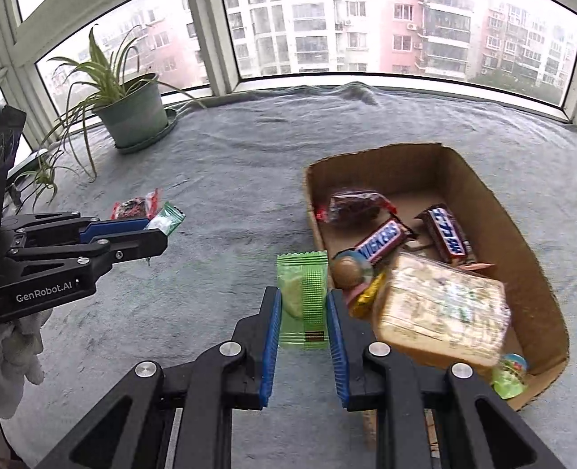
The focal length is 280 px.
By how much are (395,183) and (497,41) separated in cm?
48.4

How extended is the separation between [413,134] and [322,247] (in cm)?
29.7

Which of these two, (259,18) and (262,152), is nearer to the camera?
(262,152)

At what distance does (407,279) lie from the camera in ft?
0.65

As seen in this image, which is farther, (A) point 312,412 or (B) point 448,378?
(A) point 312,412

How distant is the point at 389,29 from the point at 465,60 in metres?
0.18

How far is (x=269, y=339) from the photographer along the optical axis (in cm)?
8.5

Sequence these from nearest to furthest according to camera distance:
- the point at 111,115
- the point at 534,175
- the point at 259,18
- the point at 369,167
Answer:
the point at 369,167, the point at 534,175, the point at 111,115, the point at 259,18

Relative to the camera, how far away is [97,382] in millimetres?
207

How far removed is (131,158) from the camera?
0.46m

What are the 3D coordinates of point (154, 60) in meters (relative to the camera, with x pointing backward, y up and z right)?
(-0.517, 0.418, -0.333)

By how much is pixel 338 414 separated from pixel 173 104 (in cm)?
66.7

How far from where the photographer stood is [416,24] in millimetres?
388

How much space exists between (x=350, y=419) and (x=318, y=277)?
0.14 metres

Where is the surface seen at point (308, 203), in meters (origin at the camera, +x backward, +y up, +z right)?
(-0.229, 0.026, 0.017)

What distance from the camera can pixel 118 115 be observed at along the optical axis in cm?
40.1

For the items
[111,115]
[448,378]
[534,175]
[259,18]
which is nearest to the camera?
[448,378]

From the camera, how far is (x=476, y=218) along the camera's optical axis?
0.23 metres

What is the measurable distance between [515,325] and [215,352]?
0.25 meters

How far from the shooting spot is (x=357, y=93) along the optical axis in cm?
47.0

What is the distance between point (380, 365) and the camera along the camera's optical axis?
71 mm

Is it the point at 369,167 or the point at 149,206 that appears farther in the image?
the point at 149,206

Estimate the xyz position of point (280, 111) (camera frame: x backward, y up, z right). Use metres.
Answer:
(-0.470, 0.223, -0.016)
